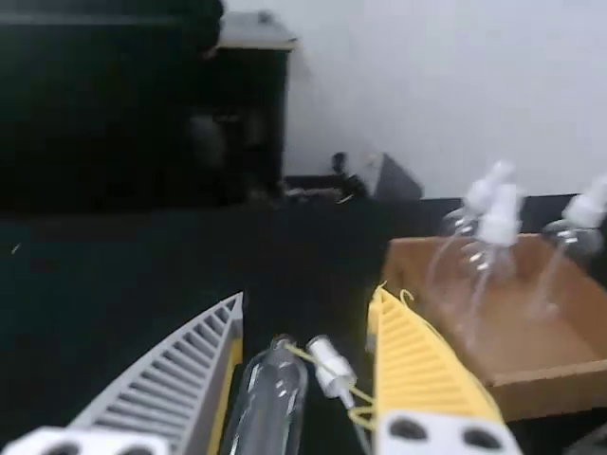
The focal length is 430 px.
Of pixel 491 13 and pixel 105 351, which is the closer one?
pixel 105 351

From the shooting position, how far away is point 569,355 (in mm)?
375

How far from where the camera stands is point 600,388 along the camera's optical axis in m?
0.320

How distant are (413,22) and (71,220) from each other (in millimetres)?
1105

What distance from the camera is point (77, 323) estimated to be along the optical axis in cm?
35.7

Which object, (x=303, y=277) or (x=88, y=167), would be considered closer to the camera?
(x=303, y=277)

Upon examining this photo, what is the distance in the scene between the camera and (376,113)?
1.503 m

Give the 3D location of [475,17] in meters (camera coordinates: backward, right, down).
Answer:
(-1.008, 0.430, -0.474)

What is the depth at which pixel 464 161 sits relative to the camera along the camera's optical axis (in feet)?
3.762

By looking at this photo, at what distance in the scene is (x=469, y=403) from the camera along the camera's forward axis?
8.4 cm

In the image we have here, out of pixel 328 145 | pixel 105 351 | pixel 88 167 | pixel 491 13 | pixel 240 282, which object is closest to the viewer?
pixel 105 351

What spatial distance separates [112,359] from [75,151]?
48.1cm

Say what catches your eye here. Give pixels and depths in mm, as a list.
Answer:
- uncapped bottle (271, 397): 314 mm

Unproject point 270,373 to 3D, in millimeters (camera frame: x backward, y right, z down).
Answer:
(-332, -16, 117)

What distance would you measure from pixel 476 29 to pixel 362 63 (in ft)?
1.780

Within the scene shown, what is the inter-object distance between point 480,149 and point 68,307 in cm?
100.6

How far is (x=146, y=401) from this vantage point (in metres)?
0.083

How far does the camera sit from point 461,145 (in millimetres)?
1144
